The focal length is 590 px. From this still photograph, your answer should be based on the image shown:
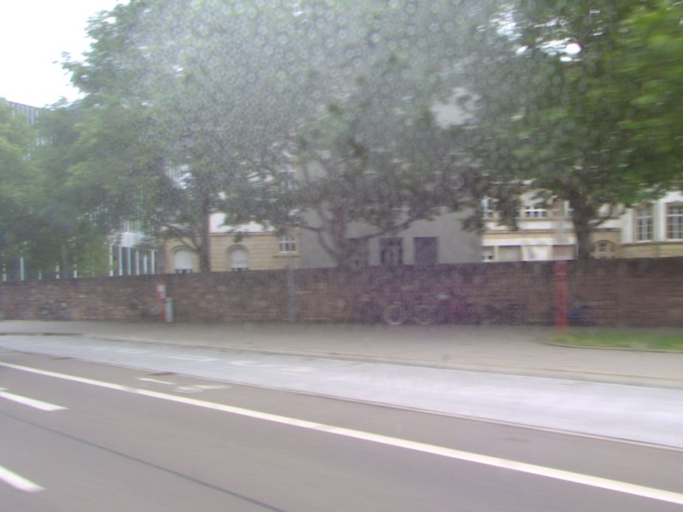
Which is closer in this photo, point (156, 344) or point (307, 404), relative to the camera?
point (307, 404)

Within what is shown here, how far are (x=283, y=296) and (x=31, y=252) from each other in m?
34.2

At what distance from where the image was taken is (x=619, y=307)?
732 inches

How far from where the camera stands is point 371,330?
65.1 feet

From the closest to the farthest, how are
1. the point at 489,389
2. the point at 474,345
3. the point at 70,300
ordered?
the point at 489,389 → the point at 474,345 → the point at 70,300

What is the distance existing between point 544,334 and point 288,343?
7.44 metres

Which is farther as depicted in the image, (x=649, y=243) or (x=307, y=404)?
(x=649, y=243)

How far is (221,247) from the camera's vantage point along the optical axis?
1974 inches

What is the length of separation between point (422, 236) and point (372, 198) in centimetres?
519

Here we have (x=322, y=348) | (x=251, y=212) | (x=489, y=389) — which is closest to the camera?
(x=489, y=389)

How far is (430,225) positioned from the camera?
3375 centimetres

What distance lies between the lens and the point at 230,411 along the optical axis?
849 cm

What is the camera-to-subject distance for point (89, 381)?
40.5 feet

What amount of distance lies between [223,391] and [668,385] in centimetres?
741

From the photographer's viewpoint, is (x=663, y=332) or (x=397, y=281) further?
(x=397, y=281)

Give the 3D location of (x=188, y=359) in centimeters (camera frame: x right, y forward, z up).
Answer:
(-389, 1576, -260)

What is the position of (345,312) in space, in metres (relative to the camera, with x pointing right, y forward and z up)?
(0.21, 22.94, -2.14)

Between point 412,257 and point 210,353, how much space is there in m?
18.9

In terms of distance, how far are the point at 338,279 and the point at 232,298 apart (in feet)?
18.9

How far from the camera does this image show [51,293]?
117 feet

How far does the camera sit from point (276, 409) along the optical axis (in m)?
8.56

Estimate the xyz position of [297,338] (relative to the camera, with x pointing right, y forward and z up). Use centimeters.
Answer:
(-133, 1822, -244)

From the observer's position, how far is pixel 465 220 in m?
28.2
